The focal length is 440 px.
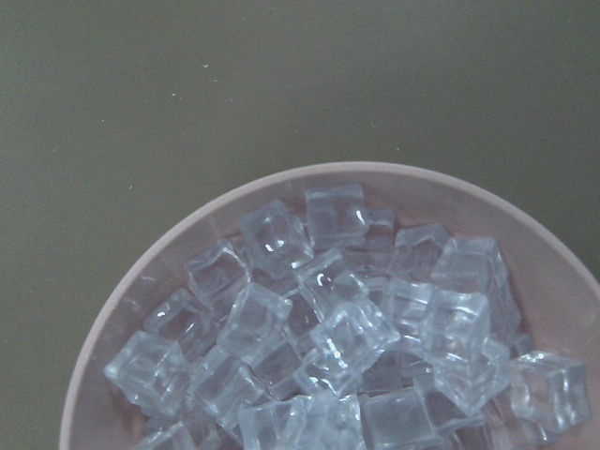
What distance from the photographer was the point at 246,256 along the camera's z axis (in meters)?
0.178

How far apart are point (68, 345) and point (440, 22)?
11.04 inches

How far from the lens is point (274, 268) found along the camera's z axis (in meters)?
0.180

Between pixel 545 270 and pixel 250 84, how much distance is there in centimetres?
17.9

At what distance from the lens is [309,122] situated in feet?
0.821

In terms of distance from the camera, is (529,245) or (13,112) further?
(13,112)

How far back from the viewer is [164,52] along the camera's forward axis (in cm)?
25.3

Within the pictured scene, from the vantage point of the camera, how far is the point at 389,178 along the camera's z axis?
15.6 cm

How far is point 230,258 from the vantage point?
179 millimetres

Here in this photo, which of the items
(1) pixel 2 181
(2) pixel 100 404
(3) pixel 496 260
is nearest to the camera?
(2) pixel 100 404

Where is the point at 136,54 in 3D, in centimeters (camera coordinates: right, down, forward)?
(-9.5, -10.0, 25.3)

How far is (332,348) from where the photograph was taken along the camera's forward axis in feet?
0.603

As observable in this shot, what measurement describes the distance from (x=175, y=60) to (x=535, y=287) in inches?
8.65

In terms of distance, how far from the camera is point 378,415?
0.593 ft

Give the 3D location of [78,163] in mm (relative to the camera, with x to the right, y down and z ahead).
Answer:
(-126, -36, 248)

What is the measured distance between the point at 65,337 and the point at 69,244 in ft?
0.171

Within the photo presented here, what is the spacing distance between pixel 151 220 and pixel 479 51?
0.213 meters

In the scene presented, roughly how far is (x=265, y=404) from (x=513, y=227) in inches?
4.67

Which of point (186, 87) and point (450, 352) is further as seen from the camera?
point (186, 87)

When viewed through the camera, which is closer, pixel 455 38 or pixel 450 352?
pixel 450 352

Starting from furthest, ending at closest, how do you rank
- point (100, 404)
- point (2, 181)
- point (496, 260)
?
point (2, 181), point (496, 260), point (100, 404)

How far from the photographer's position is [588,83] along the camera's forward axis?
25.2cm

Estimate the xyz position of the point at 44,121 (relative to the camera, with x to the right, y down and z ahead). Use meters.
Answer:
(-0.147, -0.061, 0.250)
